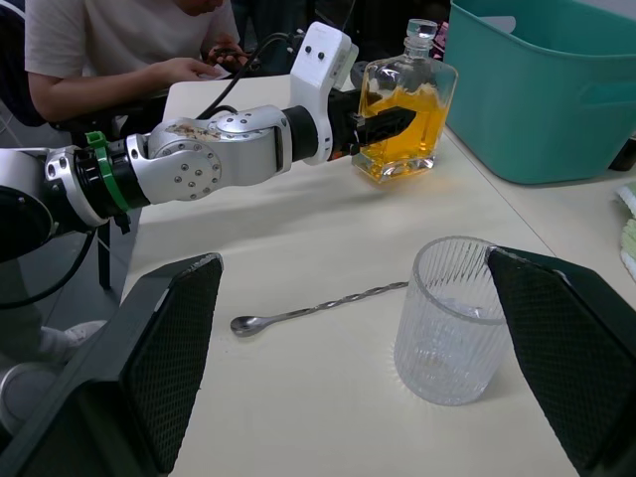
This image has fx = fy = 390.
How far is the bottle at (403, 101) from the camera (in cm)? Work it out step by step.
True size ≈ 16.1 cm
Edge pixels: (383, 181), (425, 19)
Size in pixels = √((425 − 383)² + (181 − 19)²) = 167 px
Distance = focal length × true size / size in pixels = 390 × 16.1 / 167 = 37.6 cm
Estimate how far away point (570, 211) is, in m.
0.417
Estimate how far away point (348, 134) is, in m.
0.364
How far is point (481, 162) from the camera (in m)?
0.487
